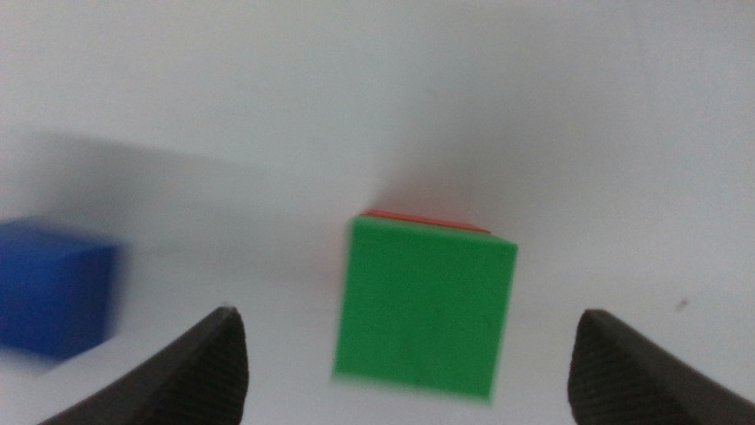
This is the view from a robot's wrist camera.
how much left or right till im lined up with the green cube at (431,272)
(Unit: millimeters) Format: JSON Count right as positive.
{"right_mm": 10}

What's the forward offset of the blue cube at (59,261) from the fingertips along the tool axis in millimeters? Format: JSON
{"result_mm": 96}

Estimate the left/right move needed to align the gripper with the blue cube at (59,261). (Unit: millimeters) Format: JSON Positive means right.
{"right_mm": -136}

